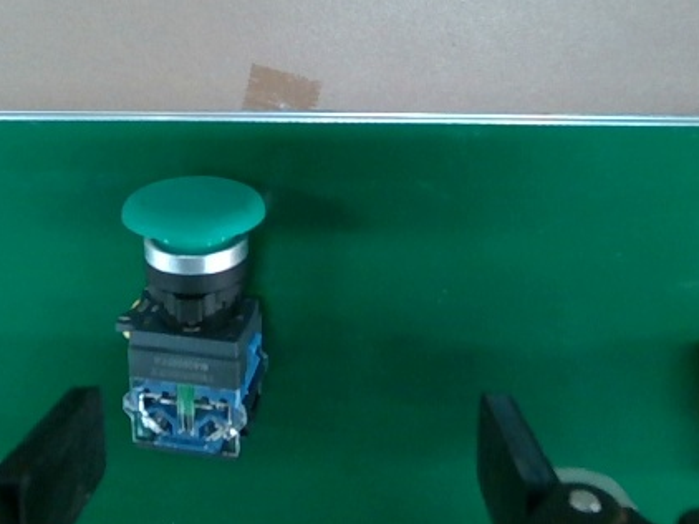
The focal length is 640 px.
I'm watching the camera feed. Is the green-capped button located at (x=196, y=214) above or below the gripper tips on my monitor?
above
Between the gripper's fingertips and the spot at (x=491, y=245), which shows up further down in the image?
the gripper's fingertips
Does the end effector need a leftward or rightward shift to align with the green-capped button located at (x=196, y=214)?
left
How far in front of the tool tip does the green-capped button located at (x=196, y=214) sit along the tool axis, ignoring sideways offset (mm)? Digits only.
20
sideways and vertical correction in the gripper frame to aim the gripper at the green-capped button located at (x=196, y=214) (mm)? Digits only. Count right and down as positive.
-29, -47
